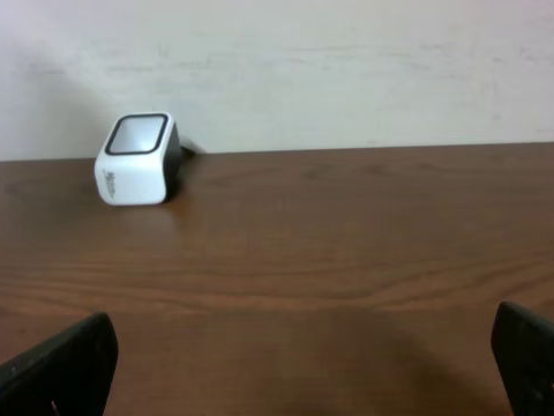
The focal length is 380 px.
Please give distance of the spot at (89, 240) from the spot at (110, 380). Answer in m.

Approximately 0.372 m

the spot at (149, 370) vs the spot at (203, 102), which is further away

The spot at (203, 102)

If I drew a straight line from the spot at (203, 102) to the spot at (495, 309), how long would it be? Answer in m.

Approximately 0.458 m

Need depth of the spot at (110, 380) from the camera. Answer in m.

Approximately 0.094 m

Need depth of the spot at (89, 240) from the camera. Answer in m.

Approximately 0.426 m

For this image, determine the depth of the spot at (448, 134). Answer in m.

Approximately 0.540 m

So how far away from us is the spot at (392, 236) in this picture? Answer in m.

Approximately 0.373 m

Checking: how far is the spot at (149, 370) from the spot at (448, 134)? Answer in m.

Approximately 0.491 m

